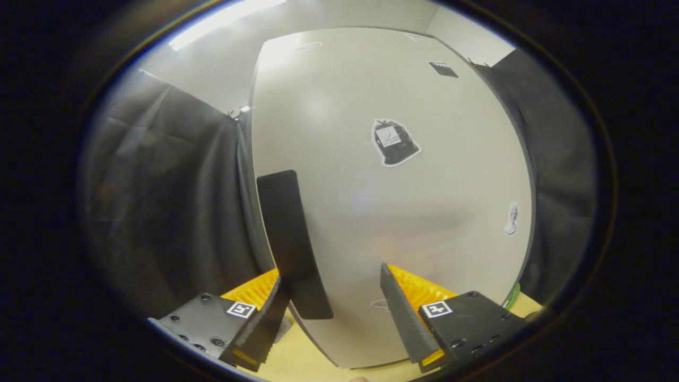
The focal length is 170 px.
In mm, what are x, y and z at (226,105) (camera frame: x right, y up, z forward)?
(-864, 783, 876)

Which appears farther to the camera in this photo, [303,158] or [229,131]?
[229,131]

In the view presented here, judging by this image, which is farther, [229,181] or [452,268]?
[229,181]

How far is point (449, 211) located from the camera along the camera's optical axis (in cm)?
13.5

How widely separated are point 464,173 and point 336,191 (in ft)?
0.402

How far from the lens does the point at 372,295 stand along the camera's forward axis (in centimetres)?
13.6

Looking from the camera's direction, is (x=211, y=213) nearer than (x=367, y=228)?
No

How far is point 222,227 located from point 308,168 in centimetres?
79.8

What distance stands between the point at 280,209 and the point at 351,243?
6.6cm

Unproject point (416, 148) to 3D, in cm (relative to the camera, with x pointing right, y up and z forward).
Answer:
(6.4, 5.0, 13.8)

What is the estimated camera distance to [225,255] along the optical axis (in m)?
0.640

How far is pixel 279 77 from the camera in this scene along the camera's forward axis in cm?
14.7

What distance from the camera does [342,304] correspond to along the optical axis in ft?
0.446

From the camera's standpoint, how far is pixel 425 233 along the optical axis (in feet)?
0.445

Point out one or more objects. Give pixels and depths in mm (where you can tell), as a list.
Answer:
- small dark square marker (443, 68)
- bright strip light (223, 20)
- black-and-white cut-out sticker (393, 142): 139 mm
- pale wall (212, 68)
- small white-and-grey sticker (511, 219)
- long black flat handle (292, 242): 109 mm

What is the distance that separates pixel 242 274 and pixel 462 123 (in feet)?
3.307

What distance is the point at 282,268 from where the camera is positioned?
4.28 inches

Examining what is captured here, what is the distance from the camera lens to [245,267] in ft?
2.435
